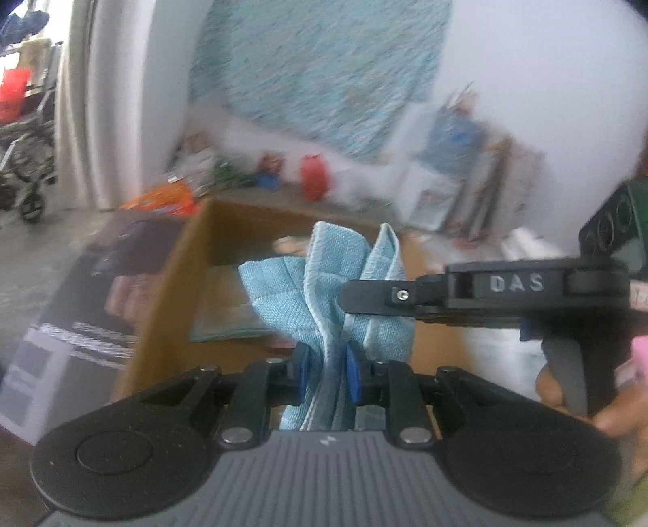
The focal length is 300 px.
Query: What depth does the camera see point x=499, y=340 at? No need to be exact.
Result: around 1 ft
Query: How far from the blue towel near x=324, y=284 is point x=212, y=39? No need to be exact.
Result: around 6 ft
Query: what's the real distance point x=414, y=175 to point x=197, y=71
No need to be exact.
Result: around 5 ft
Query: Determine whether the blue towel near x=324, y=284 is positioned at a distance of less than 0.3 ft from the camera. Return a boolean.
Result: false
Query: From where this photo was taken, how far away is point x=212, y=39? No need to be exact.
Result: around 4 ft
